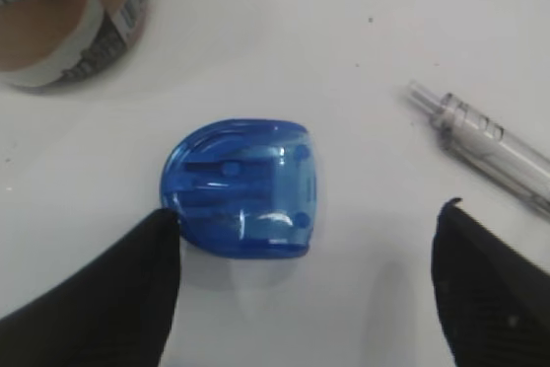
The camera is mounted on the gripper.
Work out how far the gripper fingertips are from the blue pencil sharpener @ (243, 190). -> About 2.1cm from the blue pencil sharpener @ (243, 190).
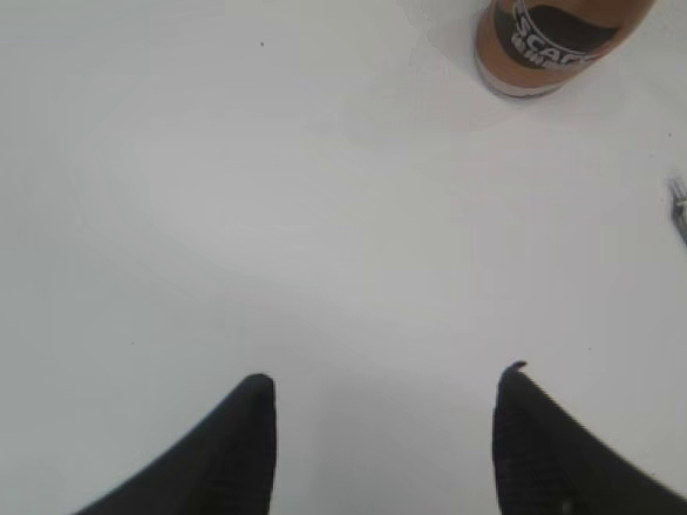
Work out how far the gripper fingertips are from the coffee @ (551, 46). -> About 19.7cm from the coffee @ (551, 46).
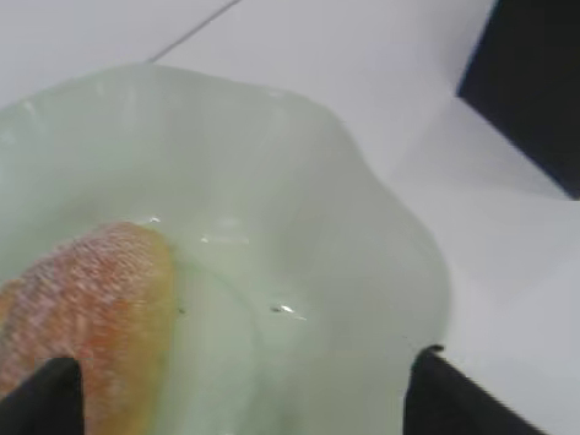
Work out how far the gripper fingertips are from the bread @ (108, 358). -> About 8.1cm from the bread @ (108, 358).
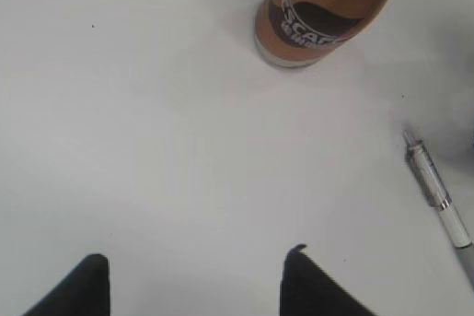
Work out how far the gripper fingertips are from the pen @ (445, 220). -> About 28.7cm from the pen @ (445, 220).
